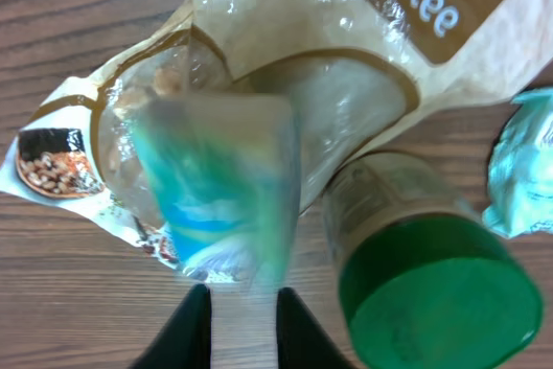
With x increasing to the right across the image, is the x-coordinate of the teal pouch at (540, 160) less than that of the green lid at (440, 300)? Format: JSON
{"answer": "no"}

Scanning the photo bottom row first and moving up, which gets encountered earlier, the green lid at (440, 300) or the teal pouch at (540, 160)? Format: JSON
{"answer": "the green lid"}

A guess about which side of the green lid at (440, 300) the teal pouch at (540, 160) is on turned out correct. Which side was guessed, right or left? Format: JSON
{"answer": "right"}

